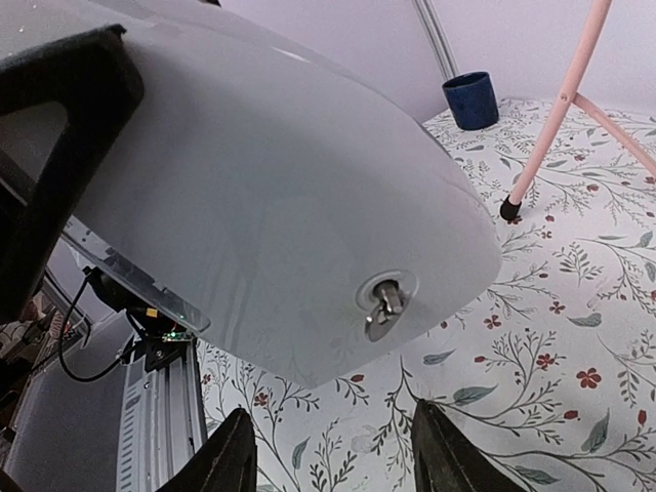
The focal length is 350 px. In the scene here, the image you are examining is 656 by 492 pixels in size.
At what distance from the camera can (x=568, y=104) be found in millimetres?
212

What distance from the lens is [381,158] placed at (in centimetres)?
7.7

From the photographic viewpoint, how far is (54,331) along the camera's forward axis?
65.4cm

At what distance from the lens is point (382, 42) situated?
67.9 cm

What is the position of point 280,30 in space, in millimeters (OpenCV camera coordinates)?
(-97, -421, 597)

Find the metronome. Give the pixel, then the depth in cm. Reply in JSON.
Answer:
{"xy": [277, 195], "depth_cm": 7.6}

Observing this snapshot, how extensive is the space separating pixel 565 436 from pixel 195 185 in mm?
233

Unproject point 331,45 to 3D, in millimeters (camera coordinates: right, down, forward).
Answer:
(4, -410, 645)

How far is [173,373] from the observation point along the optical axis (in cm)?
38.8

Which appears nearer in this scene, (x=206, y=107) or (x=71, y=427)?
(x=206, y=107)

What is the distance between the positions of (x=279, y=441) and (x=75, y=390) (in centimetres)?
46.1

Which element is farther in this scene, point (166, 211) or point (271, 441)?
point (271, 441)

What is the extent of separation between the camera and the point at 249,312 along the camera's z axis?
0.102 m

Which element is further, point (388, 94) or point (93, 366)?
point (388, 94)

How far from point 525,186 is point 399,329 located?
0.838ft

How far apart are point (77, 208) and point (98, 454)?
1.384 feet

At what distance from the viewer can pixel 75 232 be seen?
7.8 cm

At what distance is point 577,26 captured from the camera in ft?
1.286
